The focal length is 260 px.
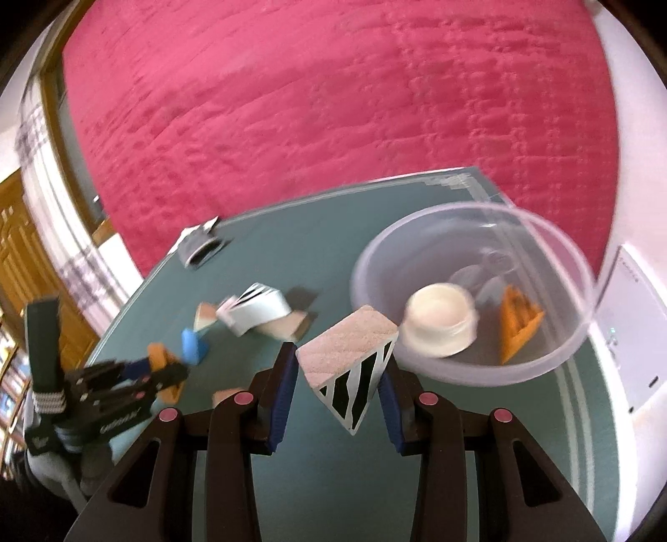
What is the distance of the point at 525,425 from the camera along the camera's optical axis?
11.5cm

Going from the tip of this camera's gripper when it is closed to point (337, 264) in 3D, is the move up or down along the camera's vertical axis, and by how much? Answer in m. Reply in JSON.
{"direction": "up", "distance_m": 0.059}

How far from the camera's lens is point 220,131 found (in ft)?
1.601

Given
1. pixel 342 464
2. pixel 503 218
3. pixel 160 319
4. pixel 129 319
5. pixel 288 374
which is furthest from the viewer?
pixel 129 319

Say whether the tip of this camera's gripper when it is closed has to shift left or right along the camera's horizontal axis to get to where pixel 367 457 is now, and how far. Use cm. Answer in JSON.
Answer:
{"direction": "right", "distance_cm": 2.0}

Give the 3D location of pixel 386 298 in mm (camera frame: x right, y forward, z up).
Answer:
(48, 233, -15)

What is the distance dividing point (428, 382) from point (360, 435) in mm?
61

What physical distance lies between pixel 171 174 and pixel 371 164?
21.38 inches

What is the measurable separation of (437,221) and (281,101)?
16.30 inches

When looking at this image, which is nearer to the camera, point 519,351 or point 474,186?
point 519,351

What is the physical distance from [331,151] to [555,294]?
1.580ft

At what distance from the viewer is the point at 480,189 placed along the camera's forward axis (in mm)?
355

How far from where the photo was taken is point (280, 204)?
0.559 metres

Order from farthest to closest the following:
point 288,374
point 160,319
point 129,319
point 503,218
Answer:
point 129,319
point 160,319
point 503,218
point 288,374

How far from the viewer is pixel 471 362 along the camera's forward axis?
16.6 cm

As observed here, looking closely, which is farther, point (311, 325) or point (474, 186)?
point (474, 186)

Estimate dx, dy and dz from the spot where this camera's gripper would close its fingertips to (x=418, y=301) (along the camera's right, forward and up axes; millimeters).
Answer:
(67, 70, 21)

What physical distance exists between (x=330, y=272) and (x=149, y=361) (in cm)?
22.9

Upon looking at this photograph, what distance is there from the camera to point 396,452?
13.6cm

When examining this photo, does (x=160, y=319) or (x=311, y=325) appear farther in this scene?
(x=160, y=319)

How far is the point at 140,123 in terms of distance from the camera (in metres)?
0.472

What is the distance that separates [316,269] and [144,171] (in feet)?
2.275

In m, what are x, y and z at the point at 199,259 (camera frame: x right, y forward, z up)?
(-0.262, 0.452, 0.046)

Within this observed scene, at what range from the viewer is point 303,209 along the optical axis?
19.27 inches

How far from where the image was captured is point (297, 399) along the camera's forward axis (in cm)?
19.1

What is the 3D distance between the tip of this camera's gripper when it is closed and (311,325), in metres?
0.123

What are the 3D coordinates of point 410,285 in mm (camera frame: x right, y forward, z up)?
(75, 247, -3)
